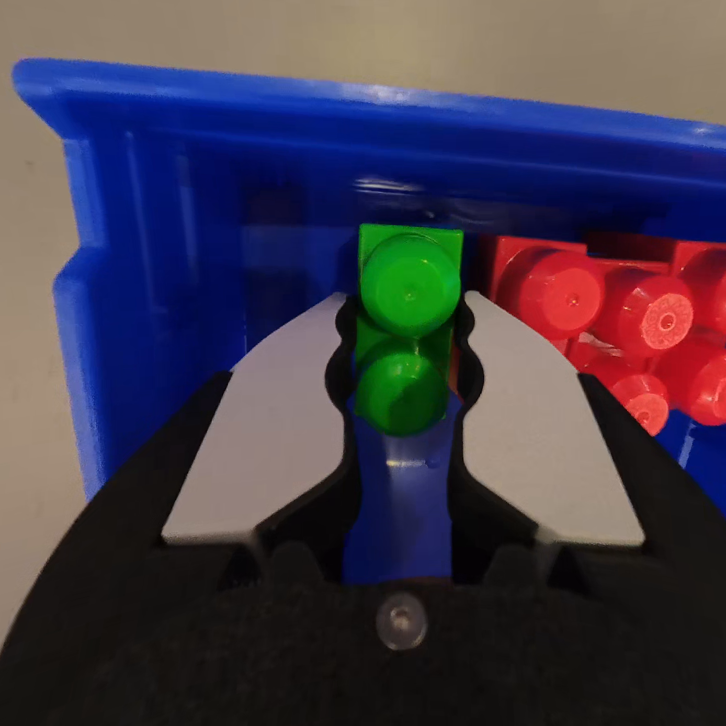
Measured from the camera, the closer of the spot at pixel (351, 348) and the spot at pixel (97, 57) is the spot at pixel (351, 348).
Of the blue bin at (285, 120) and the green two-stud block at (408, 332), the shallower in depth is the blue bin.
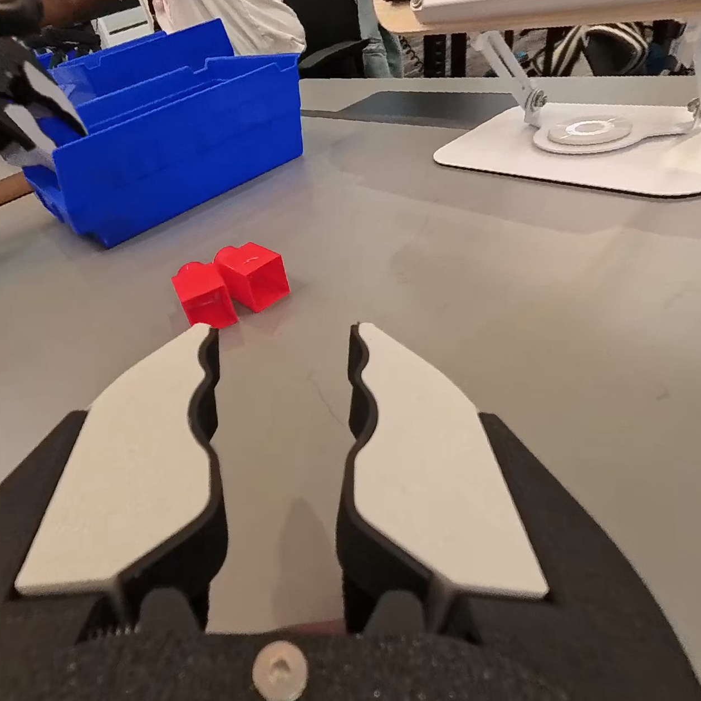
Measured from the camera, the closer of the bin at (180, 152) and the grey table at (504, 290) is the grey table.
Of the white stand at (608, 146) and the spot at pixel (589, 374), the shallower in depth is the spot at pixel (589, 374).
